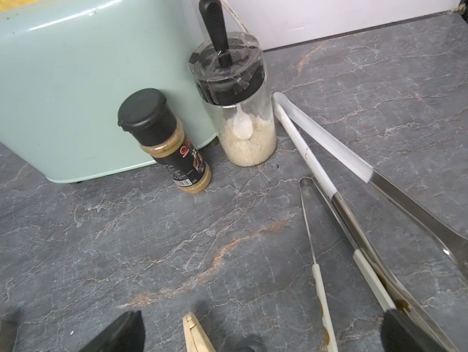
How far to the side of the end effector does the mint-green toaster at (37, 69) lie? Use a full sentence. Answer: With respect to the gripper tips, the lateral displacement of the mint-green toaster is 0.173 m to the left.
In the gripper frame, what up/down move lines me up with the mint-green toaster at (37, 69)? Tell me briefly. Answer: Move 0.074 m up.
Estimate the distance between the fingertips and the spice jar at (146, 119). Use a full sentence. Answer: Right now, the spice jar at (146, 119) is 0.159 m from the gripper tips.
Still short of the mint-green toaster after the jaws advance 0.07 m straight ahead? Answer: Yes
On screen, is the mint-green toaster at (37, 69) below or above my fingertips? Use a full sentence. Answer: The mint-green toaster at (37, 69) appears above the fingertips in the camera image.
